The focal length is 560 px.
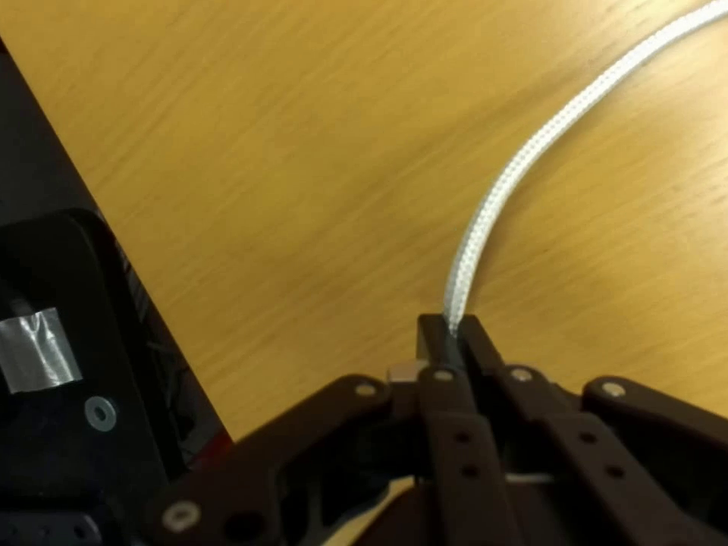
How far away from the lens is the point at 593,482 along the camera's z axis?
8.7 cm

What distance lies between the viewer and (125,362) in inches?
10.73

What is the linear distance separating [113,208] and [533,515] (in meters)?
0.23

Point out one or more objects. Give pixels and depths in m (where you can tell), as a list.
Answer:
- table [227,181]: 0.229 m
- rope [529,152]

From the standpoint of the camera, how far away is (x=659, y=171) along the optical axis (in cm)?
18.3

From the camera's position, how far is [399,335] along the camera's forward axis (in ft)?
0.73

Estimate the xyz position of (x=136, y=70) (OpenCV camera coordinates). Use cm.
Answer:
(-9.4, -8.4, 22.9)

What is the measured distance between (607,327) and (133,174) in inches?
7.98

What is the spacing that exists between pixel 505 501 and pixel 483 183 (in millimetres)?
137

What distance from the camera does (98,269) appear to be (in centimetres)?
26.4

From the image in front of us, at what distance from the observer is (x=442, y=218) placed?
0.678 ft

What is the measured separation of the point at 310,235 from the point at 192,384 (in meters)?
0.12

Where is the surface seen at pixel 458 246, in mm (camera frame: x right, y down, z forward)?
(35, -10, 208)

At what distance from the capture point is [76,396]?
285 mm

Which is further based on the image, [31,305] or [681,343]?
[31,305]

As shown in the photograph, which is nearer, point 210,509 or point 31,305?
point 210,509

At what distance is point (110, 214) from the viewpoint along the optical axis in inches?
9.94
